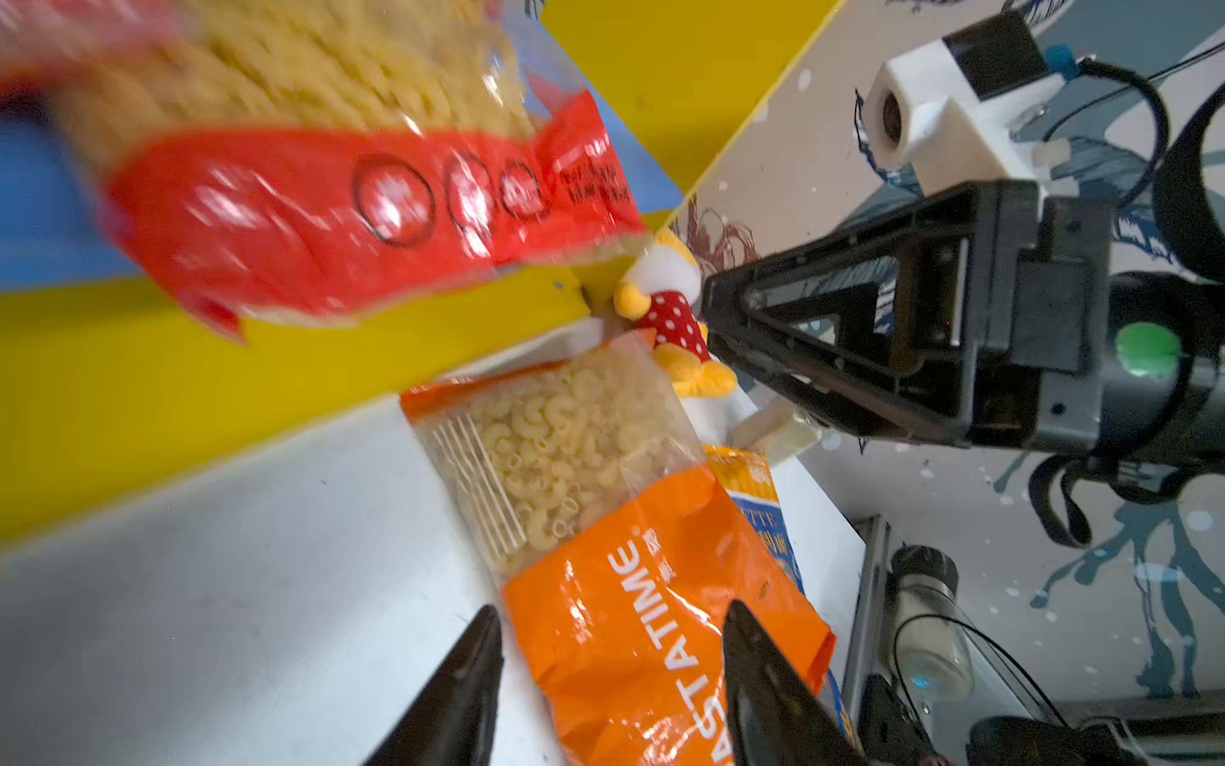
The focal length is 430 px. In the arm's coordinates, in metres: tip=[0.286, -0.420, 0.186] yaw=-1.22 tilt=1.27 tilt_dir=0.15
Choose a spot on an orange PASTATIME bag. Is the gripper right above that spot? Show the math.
Orange PASTATIME bag: at (619, 610)
Spot straight below the gripper: (403, 716)
Gap right in the picture ≈ 0.083 m
Gap up in the picture ≈ 0.041 m
Picture right, in the arm's axes = (cos(yaw), sin(yaw)) = (cos(-1.22), sin(-1.22)) = (0.344, -0.939)
Picture up, in the arm's axes = (-sin(yaw), cos(yaw)) = (0.939, 0.344)
Move = gap right × picture right + gap up × picture up = 0.083 × (0.344, -0.939) + 0.041 × (0.939, 0.344) = (0.067, -0.064) m
Goal = tip + move = (0.286, -0.420) + (0.067, -0.064) = (0.353, -0.484) m
Length of the move = √(0.067² + (-0.064)²) = 0.093 m
Lined up (within 0.02 m)? 0.093 ≥ 0.02, so no
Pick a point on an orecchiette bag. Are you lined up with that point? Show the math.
Orecchiette bag: at (321, 157)
Spot straight below the gripper: (403, 716)
Gap right in the picture ≈ -0.090 m
Gap up in the picture ≈ 0.081 m
Picture right, in the arm's axes = (cos(yaw), sin(yaw)) = (cos(-1.22), sin(-1.22)) = (0.344, -0.939)
Picture up, in the arm's axes = (-sin(yaw), cos(yaw)) = (0.939, 0.344)
Move = gap right × picture right + gap up × picture up = -0.090 × (0.344, -0.939) + 0.081 × (0.939, 0.344) = (0.045, 0.112) m
Goal = tip + move = (0.286, -0.420) + (0.045, 0.112) = (0.331, -0.308) m
Length of the move = √(0.045² + 0.112²) = 0.121 m
Lined up (within 0.02 m)? 0.121 ≥ 0.02, so no
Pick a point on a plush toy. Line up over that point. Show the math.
Plush toy: at (657, 293)
Spot straight below the gripper: (403, 716)
Gap right in the picture ≈ 0.129 m
Gap up in the picture ≈ 0.312 m
Picture right, in the arm's axes = (cos(yaw), sin(yaw)) = (cos(-1.22), sin(-1.22)) = (0.344, -0.939)
Picture up, in the arm's axes = (-sin(yaw), cos(yaw)) = (0.939, 0.344)
Move = gap right × picture right + gap up × picture up = 0.129 × (0.344, -0.939) + 0.312 × (0.939, 0.344) = (0.337, -0.014) m
Goal = tip + move = (0.286, -0.420) + (0.337, -0.014) = (0.623, -0.434) m
Length of the move = √(0.337² + (-0.014)²) = 0.337 m
Lined up before the move (within 0.02 m)? 0.337 ≥ 0.02, so no
